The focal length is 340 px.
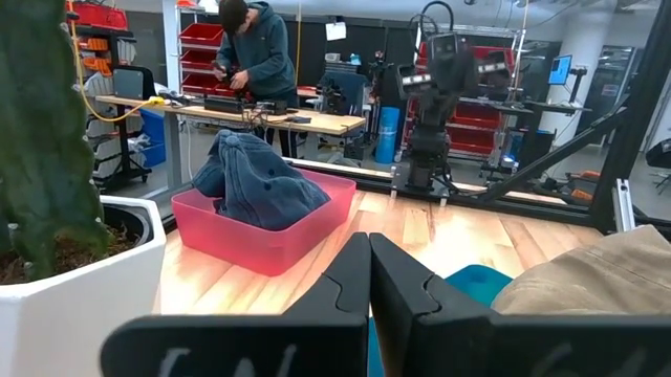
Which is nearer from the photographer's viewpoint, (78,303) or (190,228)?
(78,303)

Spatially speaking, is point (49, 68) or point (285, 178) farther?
point (285, 178)

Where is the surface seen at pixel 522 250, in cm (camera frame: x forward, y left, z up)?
(57.2, -31.3, -10.1)

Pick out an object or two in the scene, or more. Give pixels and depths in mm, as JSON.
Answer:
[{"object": "person", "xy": [257, 63], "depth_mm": 2561}, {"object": "blue hat", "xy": [257, 183], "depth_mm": 433}, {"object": "pink bin", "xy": [252, 236], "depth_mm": 420}]

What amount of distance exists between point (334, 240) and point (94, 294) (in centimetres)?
38.7

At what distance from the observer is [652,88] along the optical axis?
1.994 ft

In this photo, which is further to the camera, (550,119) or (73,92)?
(550,119)

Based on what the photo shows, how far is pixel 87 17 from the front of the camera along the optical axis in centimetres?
236.0

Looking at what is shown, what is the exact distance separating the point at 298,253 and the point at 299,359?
0.446 metres

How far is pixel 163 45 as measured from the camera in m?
5.217

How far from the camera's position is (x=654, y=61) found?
1.960ft

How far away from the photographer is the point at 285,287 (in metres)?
0.418

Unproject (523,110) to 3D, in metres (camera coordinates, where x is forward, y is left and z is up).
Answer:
(3.882, -2.133, 0.935)

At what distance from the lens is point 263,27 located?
95.83 inches

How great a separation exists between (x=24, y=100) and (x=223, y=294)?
27.6 centimetres

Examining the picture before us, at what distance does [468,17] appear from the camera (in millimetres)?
4425

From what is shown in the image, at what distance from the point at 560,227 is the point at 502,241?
179mm

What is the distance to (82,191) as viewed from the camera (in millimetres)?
204
